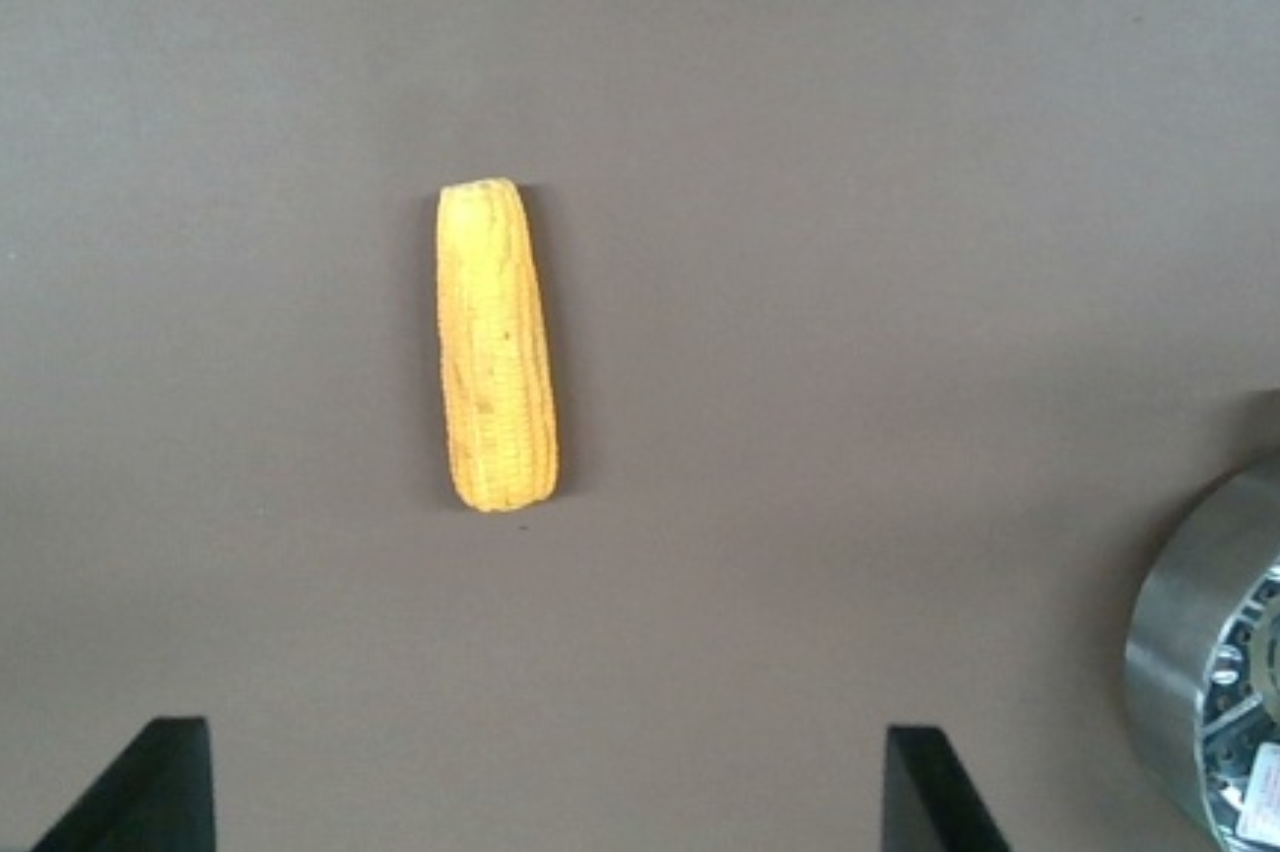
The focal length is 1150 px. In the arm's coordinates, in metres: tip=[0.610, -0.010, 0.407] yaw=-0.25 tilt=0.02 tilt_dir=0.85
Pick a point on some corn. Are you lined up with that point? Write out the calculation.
Corn: at (498, 391)
Spot straight below the gripper: (596, 378)
Offset right in the picture ≈ -0.044 m
Offset up in the picture ≈ 0.000 m
Picture right, in the arm's axes = (cos(yaw), sin(yaw)) = (cos(-0.25), sin(-0.25)) = (0.969, -0.247)
Picture up, in the arm's axes = (-sin(yaw), cos(yaw)) = (0.247, 0.969)
Move = offset right × picture right + offset up × picture up = -0.044 × (0.969, -0.247) + 0.000 × (0.247, 0.969) = (-0.043, 0.011) m
Target = tip + move = (0.610, -0.010) + (-0.043, 0.011) = (0.567, 0.001) m
Length of the move = √((-0.043)² + 0.011²) = 0.044 m
Lined up (within 0.02 m)? 0.044 ≥ 0.02, so no
